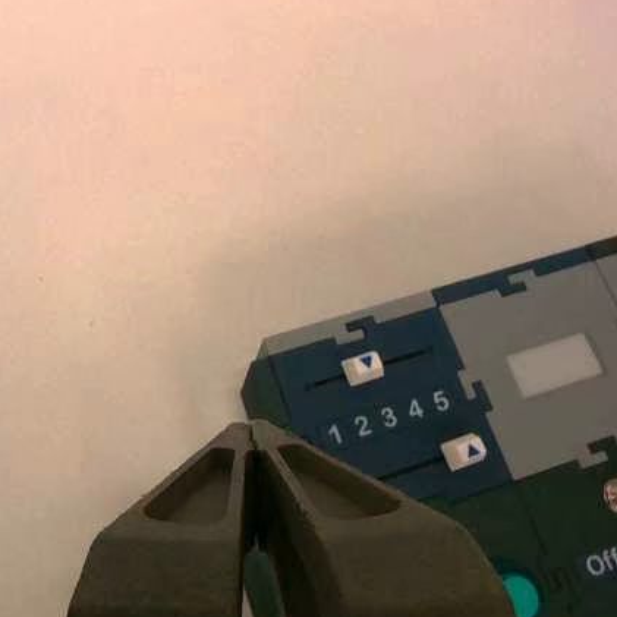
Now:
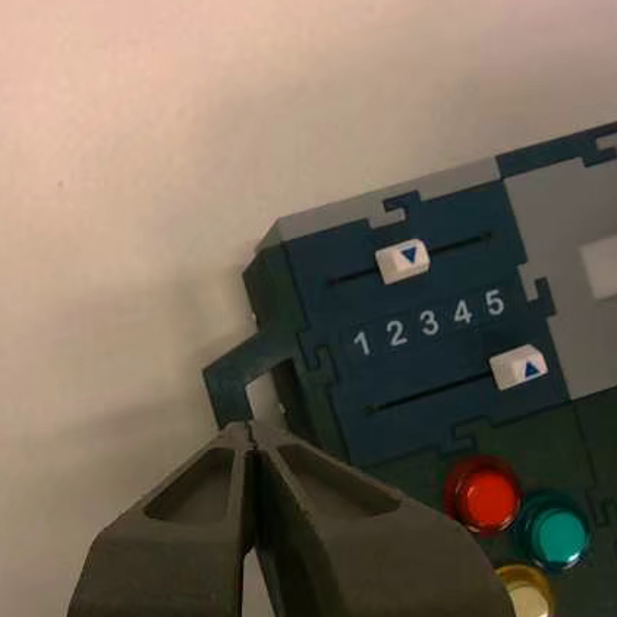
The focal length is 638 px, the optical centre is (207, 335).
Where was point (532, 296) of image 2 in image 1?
[471, 396]
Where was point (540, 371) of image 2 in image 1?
[480, 452]
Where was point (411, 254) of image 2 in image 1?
[367, 361]
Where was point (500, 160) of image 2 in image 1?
[435, 293]
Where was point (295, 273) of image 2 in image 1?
[279, 379]
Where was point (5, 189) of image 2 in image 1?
[47, 328]
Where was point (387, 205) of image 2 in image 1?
[349, 327]
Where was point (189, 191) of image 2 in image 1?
[196, 328]
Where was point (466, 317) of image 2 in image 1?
[419, 412]
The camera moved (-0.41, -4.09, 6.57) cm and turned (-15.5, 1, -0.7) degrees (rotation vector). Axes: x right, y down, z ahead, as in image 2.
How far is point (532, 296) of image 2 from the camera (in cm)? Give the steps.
Match in image 1: (471, 396)
Lens distortion: small
Without the rotation = (471, 396) rotated by (15.5, -1, 0.7) degrees = (461, 225)
Parallax in x = 461 - 532 = -71 px
Pixels from centre = 461 - 207 = 254 px
Depth = (focal length * move right - pixels from centre * move ahead) / parallax = (638 * (-0.41) - 254 * 6.57) / (-71) = (-261.58 - 1668.78) / (-71) = -1930.36 / (-71) = 27.2 cm
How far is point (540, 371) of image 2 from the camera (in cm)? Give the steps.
Match in image 1: (480, 452)
Lens distortion: small
Without the rotation = (480, 452) rotated by (15.5, -1, 0.7) degrees = (463, 281)
Parallax in y = 281 - 371 = -90 px
Pixels from centre = 281 - 335 = -54 px
Depth = (focal length * move down - pixels from centre * move ahead) / parallax = (638 * (-4.09) - (-54) * 6.57) / (-90) = (-2609.42 - (-354.78)) / (-90) = -2254.64 / (-90) = 25.1 cm
